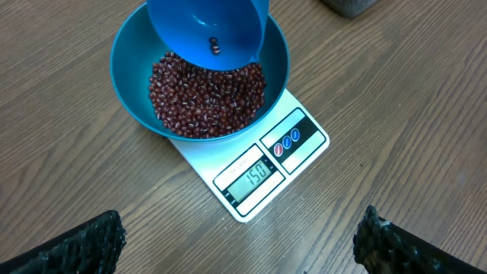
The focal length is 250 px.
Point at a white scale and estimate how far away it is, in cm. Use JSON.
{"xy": [247, 164], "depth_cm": 28.9}
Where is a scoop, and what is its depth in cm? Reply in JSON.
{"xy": [188, 21], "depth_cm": 20.6}
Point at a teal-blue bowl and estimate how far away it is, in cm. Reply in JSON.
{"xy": [139, 48], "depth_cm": 26.1}
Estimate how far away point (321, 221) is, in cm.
29.3
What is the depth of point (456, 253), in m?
0.292
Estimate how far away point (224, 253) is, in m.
0.276
